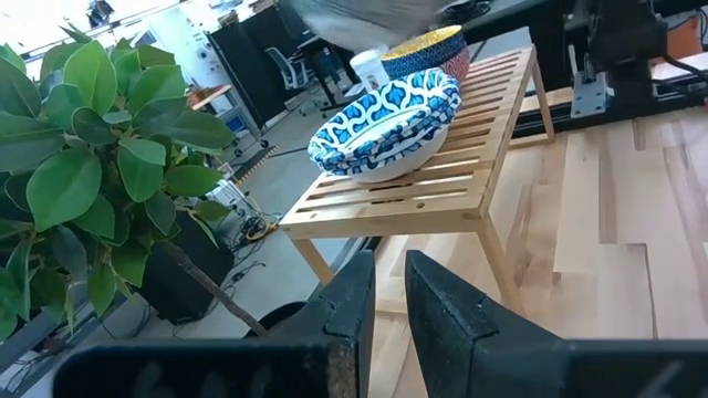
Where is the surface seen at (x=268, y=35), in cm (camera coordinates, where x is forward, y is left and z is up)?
(532.9, 132.8, 248.8)

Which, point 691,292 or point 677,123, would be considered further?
point 677,123

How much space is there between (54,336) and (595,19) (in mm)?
3596

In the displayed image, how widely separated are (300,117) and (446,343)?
5863 mm

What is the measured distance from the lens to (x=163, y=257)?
225.8 centimetres

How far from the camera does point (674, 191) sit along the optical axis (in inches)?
16.50

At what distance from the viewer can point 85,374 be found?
0.036 m

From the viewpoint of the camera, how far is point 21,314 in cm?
20.6

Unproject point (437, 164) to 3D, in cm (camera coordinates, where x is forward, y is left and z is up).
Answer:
(38.3, -8.6, 4.1)

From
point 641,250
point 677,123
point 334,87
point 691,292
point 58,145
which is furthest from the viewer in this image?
point 334,87

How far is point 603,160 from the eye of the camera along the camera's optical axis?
0.516 m

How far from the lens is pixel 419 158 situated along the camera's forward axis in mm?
370

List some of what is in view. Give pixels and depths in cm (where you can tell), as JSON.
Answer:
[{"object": "yellow-inside bowl", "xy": [426, 49], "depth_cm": 45.6}, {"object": "blue-and-white bowl", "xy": [386, 122]}]

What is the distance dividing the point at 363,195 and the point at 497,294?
19.8cm

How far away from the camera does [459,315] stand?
0.066 m

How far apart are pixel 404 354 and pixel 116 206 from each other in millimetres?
334

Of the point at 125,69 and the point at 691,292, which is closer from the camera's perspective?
the point at 125,69

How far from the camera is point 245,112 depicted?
5400 mm
